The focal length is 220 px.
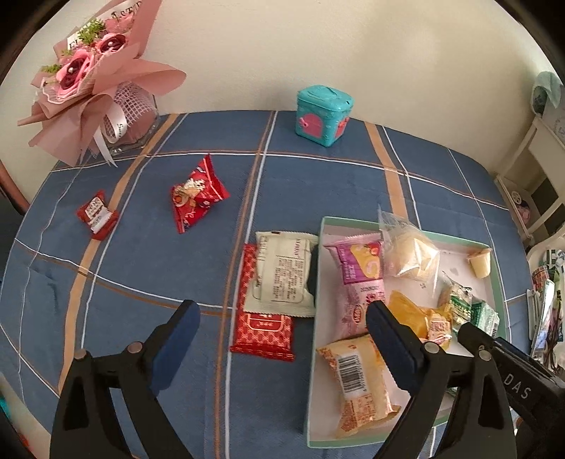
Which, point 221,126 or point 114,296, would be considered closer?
point 114,296

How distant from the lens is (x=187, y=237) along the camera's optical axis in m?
0.24

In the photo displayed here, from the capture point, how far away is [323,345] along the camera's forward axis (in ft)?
0.60

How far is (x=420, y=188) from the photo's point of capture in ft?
0.99

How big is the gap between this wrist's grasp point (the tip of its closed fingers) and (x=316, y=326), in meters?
0.07

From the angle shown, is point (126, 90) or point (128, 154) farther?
point (128, 154)

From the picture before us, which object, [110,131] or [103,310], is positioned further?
[110,131]

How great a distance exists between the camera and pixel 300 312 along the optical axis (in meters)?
0.19

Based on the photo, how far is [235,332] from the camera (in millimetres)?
195

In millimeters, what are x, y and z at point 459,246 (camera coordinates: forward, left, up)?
(239, -262, -6)

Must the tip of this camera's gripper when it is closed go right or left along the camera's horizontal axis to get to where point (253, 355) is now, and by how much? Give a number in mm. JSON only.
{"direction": "left", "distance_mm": 26}

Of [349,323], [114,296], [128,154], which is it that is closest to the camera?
[349,323]

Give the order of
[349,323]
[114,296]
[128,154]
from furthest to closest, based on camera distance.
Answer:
[128,154], [114,296], [349,323]

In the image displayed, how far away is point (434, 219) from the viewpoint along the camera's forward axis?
0.900 ft

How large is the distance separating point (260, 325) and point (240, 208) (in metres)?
0.14

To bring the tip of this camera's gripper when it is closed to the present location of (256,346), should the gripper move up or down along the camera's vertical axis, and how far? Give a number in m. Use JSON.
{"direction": "down", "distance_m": 0.059}

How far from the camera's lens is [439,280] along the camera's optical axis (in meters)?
0.23

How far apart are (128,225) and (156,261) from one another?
83 mm

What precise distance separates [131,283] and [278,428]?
225 millimetres

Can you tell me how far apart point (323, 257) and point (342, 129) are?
249 millimetres

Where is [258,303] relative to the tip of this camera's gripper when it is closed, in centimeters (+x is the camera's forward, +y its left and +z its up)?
(6.5, 2.1, -2.2)

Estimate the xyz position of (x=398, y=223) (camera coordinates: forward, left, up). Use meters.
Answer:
(0.200, -0.121, 0.020)

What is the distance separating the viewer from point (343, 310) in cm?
18.5

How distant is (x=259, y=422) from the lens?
0.15 m

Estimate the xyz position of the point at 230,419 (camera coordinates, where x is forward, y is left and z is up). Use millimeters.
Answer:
(151, 49, -169)

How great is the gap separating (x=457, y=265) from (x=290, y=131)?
1.160ft

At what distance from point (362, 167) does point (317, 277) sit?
0.684 feet
